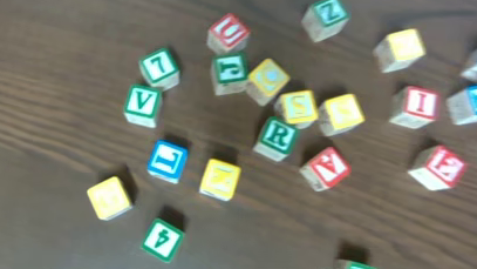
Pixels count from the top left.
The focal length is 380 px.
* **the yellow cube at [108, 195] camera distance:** 13.7 inches
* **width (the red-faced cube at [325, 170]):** 1.5 inches
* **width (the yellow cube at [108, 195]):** 1.2 inches
